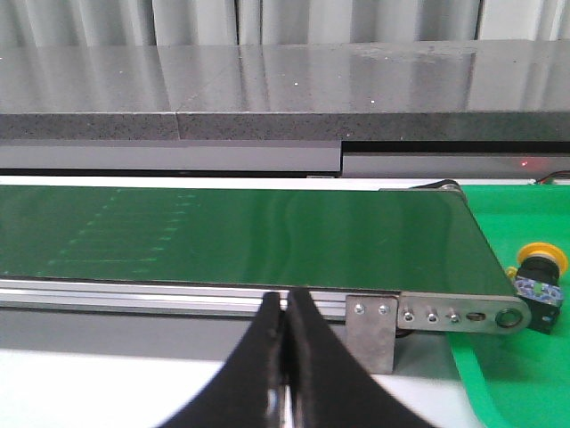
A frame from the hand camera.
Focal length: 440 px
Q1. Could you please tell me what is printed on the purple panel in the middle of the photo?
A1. The large panel in the middle is actually dark green rather than purple, and no printing can be seen on it.

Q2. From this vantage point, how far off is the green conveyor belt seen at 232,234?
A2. 36.3cm.

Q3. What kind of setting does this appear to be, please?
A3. It looks like an industrial setting with conveyor-like equipment.

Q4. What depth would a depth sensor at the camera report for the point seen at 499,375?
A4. 31.1cm.

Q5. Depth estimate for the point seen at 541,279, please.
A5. 35.5cm.

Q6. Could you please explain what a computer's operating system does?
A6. An operating system manages the computer's hardware and lets other programs run on it.

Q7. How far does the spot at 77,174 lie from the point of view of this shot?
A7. 66.2cm.

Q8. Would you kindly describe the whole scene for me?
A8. A flat, dark green surface with a metal frame runs across the middle of the photo, and a brighter green area is on the right with a small black and yellow object beside the frame. Grey, speckled slabs stretch across the background. A dark, blurry pointed shape rises from the bottom edge, in front of a pale area.

